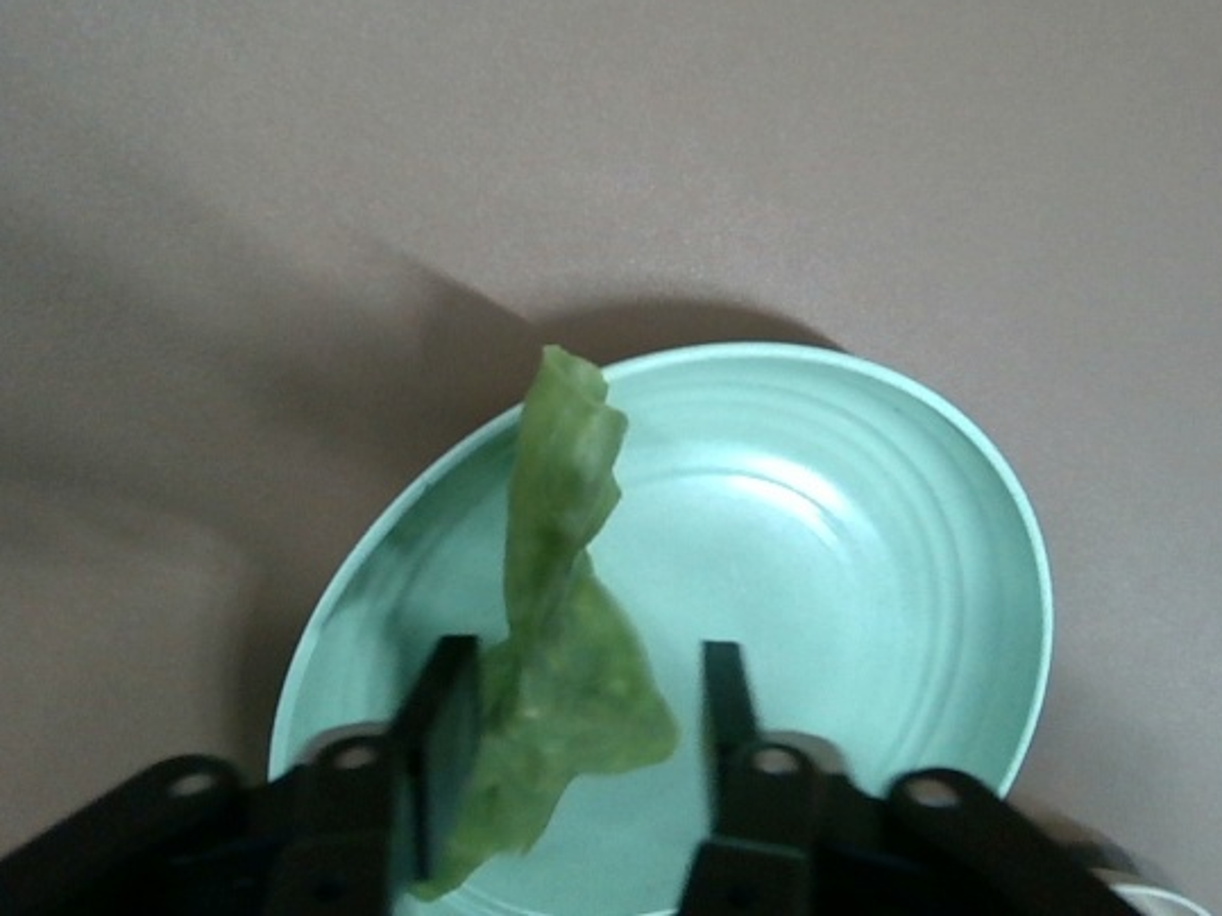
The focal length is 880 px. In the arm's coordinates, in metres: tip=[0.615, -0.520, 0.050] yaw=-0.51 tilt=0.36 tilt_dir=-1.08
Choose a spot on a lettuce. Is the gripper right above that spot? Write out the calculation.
Lettuce: at (563, 656)
Going straight down, the gripper lands at: (585, 704)
Gap right in the image ≈ -0.004 m
Gap up in the image ≈ 0.011 m
Image right, in the arm's axes = (cos(yaw), sin(yaw)) = (cos(-0.51), sin(-0.51)) = (0.873, -0.488)
Image up, in the arm's axes = (-sin(yaw), cos(yaw)) = (0.488, 0.873)
Move = gap right · image right + gap up · image up = -0.004 · (0.873, -0.488) + 0.011 · (0.488, 0.873) = (0.002, 0.012) m
New position = tip + move = (0.615, -0.520) + (0.002, 0.012) = (0.617, -0.508) m
Length of the move = √(0.002² + 0.012²) = 0.012 m
Lined up (within 0.02 m)? 0.012 < 0.02, so yes
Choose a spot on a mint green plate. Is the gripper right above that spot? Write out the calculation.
Mint green plate: at (873, 554)
Going straight down, the gripper lands at: (585, 704)
Gap right in the image ≈ 0.085 m
Gap up in the image ≈ -0.001 m
Image right, in the arm's axes = (cos(yaw), sin(yaw)) = (cos(-0.51), sin(-0.51)) = (0.873, -0.488)
Image up, in the arm's axes = (-sin(yaw), cos(yaw)) = (0.488, 0.873)
Move = gap right · image right + gap up · image up = 0.085 · (0.873, -0.488) + (-0.001) · (0.488, 0.873) = (0.074, -0.042) m
New position = tip + move = (0.615, -0.520) + (0.074, -0.042) = (0.689, -0.562) m
Length of the move = √(0.074² + (-0.042)²) = 0.085 m
Lined up (within 0.02 m)? 0.085 ≥ 0.02, so no
